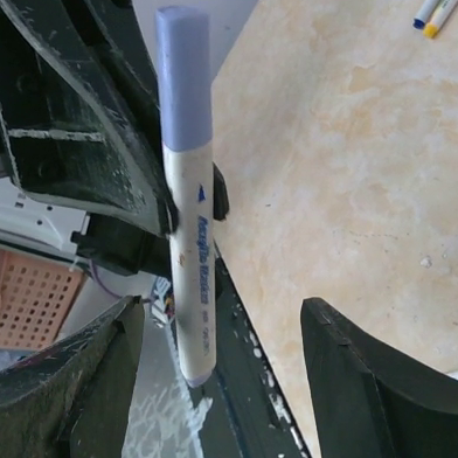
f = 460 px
In a straight line, how far is the pen seen at (x=182, y=27) from the fingertips in cm? Answer in JSON.
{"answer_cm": 8.4}
